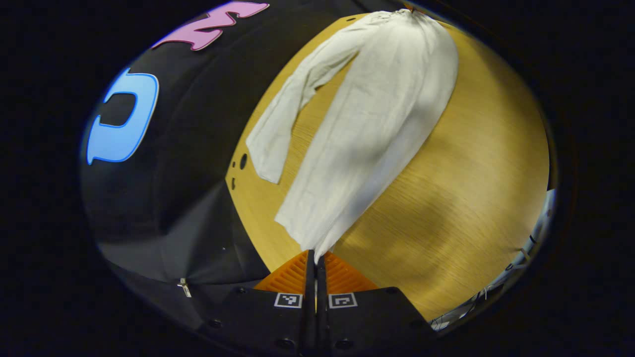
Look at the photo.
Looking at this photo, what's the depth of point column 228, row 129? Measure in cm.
Close to 44.0 centimetres.
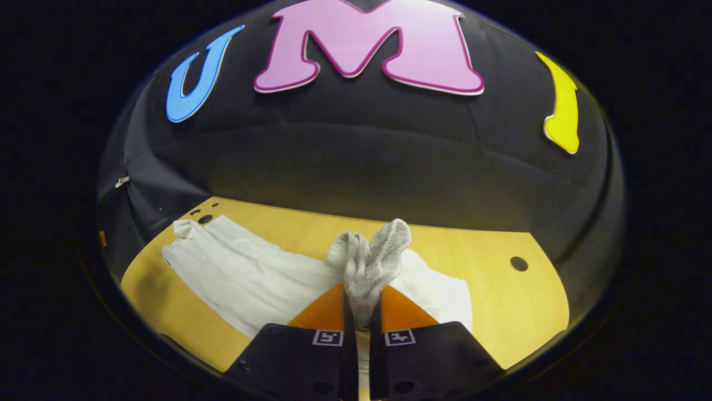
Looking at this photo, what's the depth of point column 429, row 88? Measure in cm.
Close to 20.6 centimetres.
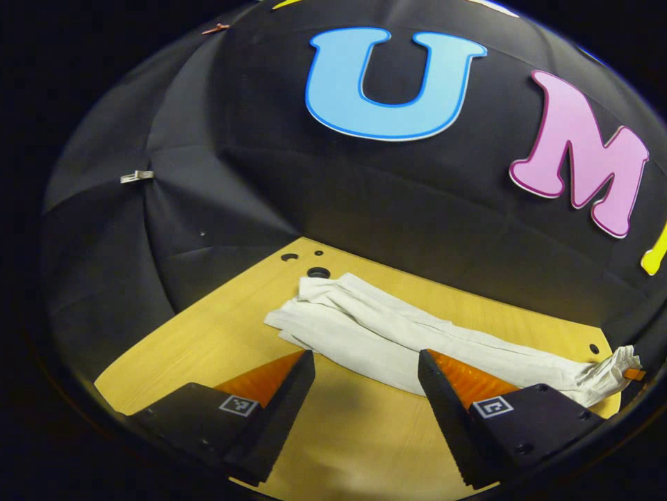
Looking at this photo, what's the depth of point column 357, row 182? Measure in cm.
Close to 41.9 centimetres.
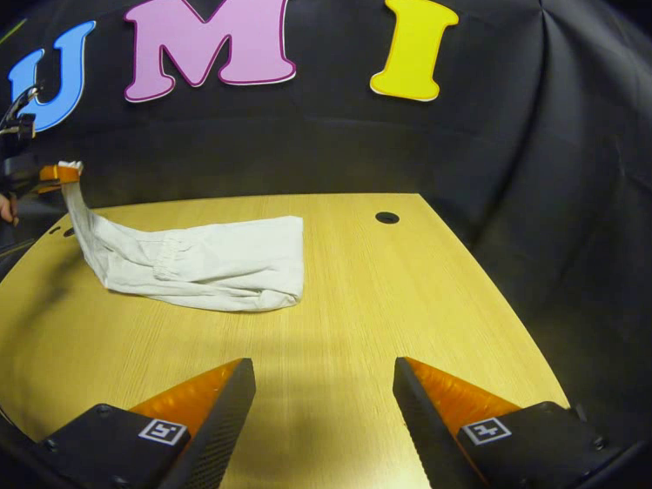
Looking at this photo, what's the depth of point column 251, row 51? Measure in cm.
Close to 41.3 centimetres.
